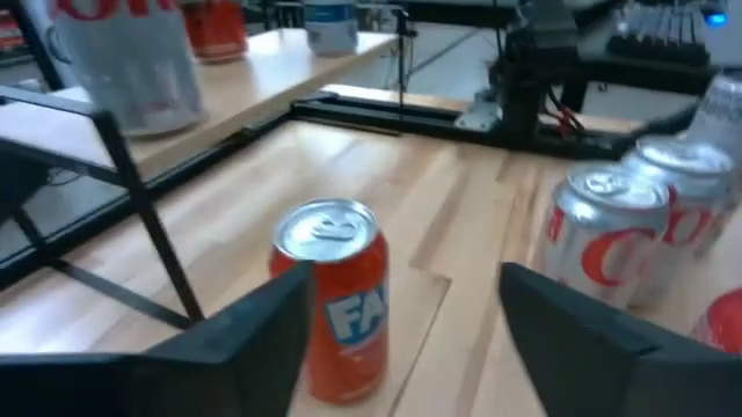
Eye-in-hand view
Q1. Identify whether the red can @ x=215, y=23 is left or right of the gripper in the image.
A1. Left

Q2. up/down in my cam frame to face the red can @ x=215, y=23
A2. Up

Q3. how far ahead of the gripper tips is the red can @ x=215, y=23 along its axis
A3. ~0.316 m

